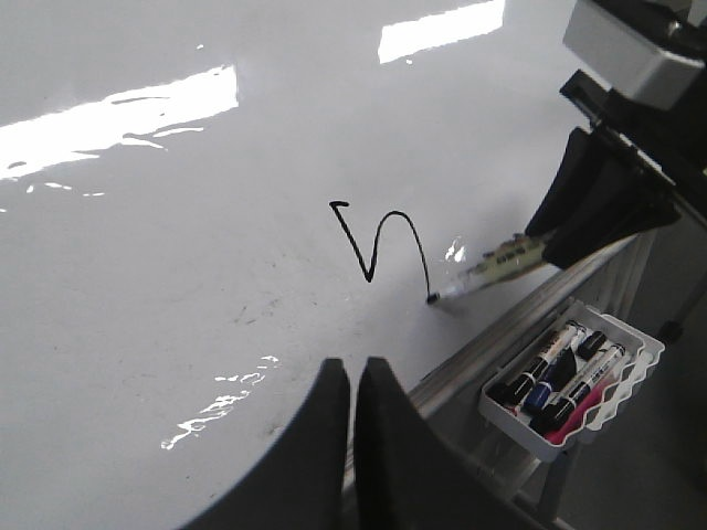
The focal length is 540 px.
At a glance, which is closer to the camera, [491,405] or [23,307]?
[23,307]

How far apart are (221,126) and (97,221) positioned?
91 millimetres

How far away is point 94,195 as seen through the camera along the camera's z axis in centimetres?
27.1

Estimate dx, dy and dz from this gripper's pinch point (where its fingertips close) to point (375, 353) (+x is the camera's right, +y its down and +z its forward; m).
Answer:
(0.013, 0.033, 0.209)

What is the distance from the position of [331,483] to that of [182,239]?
23.7cm

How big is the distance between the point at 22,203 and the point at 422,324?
0.756 ft

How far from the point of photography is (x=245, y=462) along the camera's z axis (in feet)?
0.883

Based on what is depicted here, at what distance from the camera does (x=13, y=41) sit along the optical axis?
0.896ft

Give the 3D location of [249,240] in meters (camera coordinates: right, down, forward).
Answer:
(-0.059, -0.002, 0.307)

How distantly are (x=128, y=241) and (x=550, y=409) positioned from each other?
16.33 inches

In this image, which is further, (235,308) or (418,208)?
(418,208)

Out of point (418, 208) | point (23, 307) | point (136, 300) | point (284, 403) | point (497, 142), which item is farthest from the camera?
point (497, 142)

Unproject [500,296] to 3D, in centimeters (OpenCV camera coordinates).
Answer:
(10.6, 3.9, 39.5)

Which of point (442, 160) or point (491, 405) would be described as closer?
point (442, 160)

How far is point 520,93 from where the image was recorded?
1.591 ft

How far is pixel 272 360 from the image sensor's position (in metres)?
0.292

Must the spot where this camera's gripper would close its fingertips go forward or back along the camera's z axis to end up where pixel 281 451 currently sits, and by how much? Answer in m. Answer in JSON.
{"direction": "back", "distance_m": 0.039}

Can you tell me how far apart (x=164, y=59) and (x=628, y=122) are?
0.258 metres

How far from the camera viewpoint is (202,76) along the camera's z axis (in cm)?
32.3

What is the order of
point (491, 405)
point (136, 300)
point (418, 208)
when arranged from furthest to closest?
point (491, 405), point (418, 208), point (136, 300)

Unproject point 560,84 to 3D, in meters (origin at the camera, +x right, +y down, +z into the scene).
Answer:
(0.196, -0.151, 0.521)

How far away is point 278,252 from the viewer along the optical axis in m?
0.314

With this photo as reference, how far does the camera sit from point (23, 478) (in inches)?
8.81

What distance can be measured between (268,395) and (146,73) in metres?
0.189

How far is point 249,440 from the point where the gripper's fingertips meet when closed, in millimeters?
178

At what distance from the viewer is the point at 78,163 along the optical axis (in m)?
0.272

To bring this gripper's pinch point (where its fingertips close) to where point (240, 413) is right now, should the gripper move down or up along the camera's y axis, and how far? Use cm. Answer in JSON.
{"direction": "down", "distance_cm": 5.3}
